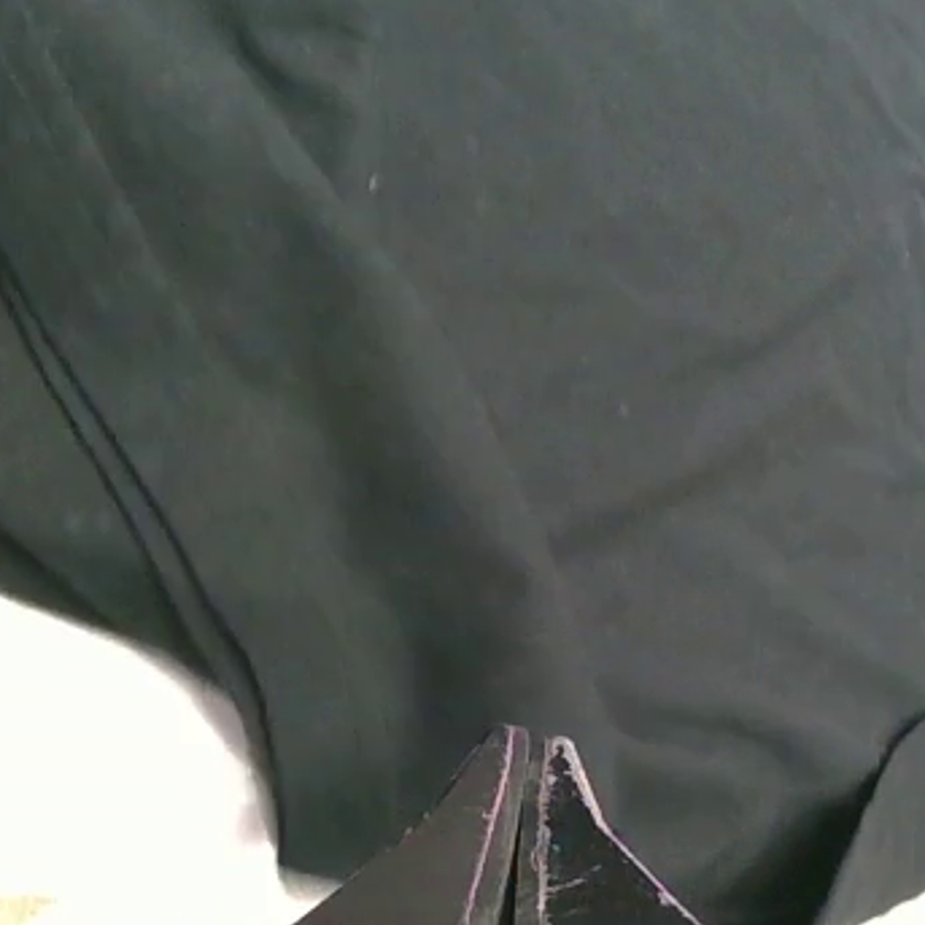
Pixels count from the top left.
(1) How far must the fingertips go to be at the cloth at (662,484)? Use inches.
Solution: 6.3 inches
